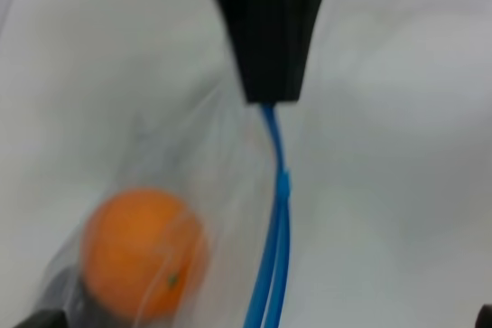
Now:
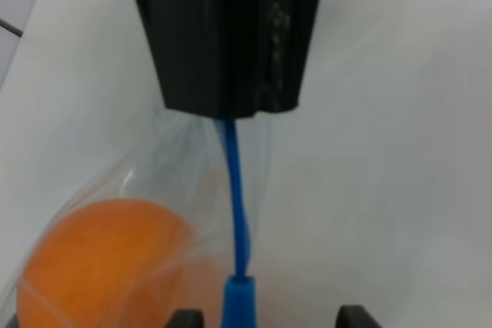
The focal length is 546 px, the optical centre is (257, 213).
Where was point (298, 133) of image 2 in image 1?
[248, 148]
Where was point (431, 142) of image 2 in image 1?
[335, 146]
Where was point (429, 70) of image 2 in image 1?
[327, 106]
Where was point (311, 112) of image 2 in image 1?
[256, 135]
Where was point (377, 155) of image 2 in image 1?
[304, 156]
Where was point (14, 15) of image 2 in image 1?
out of view
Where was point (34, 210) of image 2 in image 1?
[14, 229]
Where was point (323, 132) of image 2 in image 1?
[266, 146]
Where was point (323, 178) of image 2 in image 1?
[271, 174]
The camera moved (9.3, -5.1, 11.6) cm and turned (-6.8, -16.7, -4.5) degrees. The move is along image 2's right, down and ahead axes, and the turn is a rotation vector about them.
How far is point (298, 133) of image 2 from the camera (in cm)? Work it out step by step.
Same point in image 1: (248, 148)
Lens distortion: small
Corrected for the turn = (248, 148) rotated by (6.8, 16.7, 4.5) degrees = (421, 83)
Disparity in x = 421 - 298 = 123 px
Pixels from centre = 421 - 257 = 164 px
Depth = (focal length * move right - pixels from centre * move ahead) / disparity = (546 * 9.3 - 164 * 11.6) / 123 = (5077.8 - 1902.4) / 123 = 3175.4 / 123 = 25.8 cm
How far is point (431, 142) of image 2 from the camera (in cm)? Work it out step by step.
Same point in image 1: (335, 146)
Lens distortion: small
Corrected for the turn = (335, 146) rotated by (6.8, 16.7, 4.5) degrees = (522, 83)
Disparity in x = 522 - 431 = 91 px
Pixels from centre = 522 - 257 = 265 px
Depth = (focal length * move right - pixels from centre * move ahead) / disparity = (546 * 9.3 - 265 * 11.6) / 91 = (5077.8 - 3074) / 91 = 2003.8 / 91 = 22.0 cm
